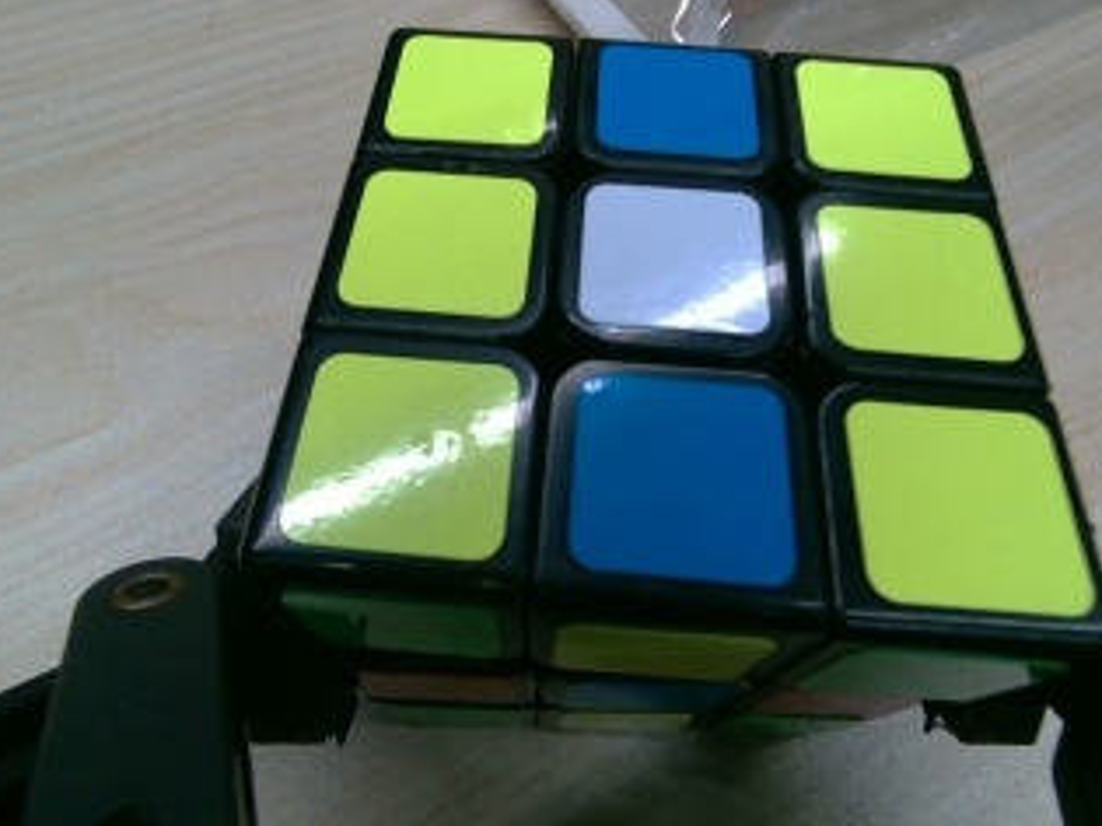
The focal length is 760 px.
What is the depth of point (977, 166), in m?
0.06
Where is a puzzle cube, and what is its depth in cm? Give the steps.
Pixel: (676, 316)
Endpoints: (293, 371), (1048, 405)
Size in pixels = sqrt((1048 - 293)^2 + (405 - 371)^2) = 756 px
Real size: about 5.0 cm
Distance = focal length * real size / size in pixels = 760 * 5.0 / 756 = 5.0 cm
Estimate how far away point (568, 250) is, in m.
0.06
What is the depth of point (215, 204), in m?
0.14
